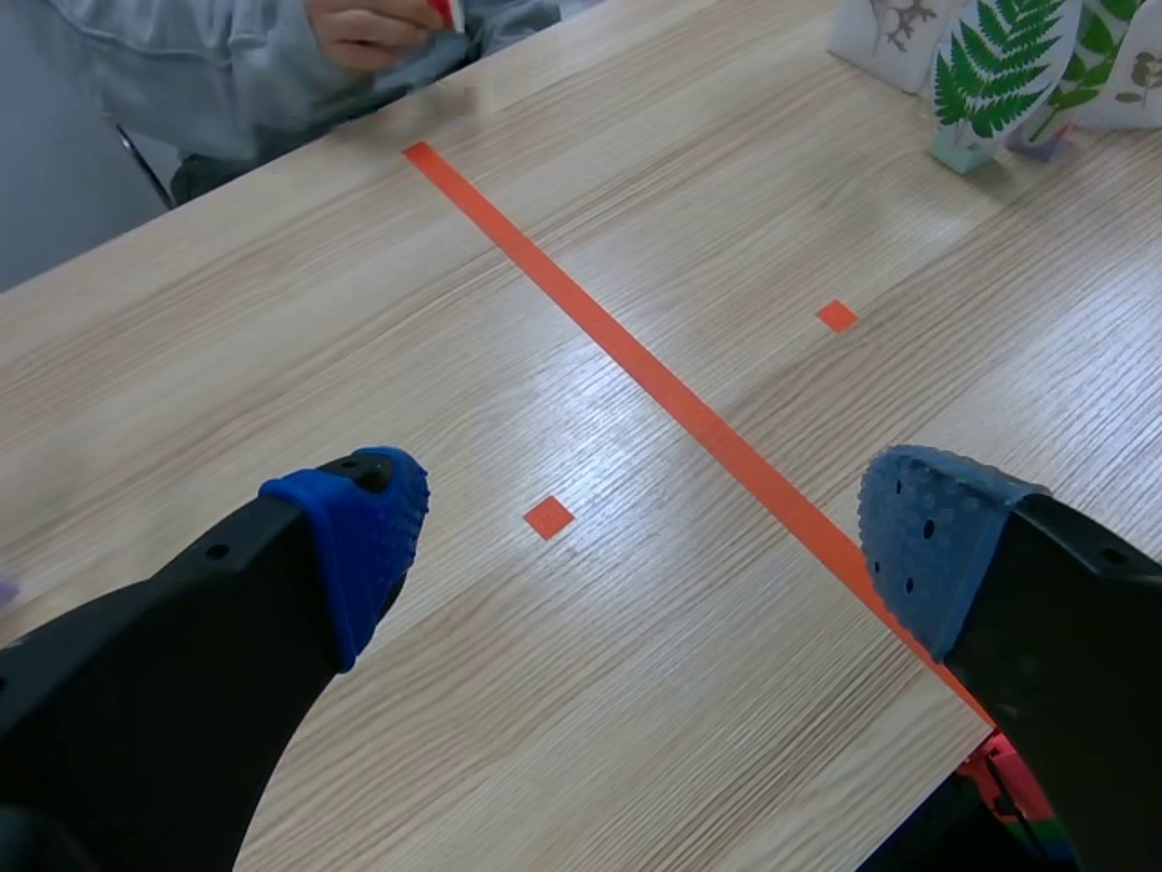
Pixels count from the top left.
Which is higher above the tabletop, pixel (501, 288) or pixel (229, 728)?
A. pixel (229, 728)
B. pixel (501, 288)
A
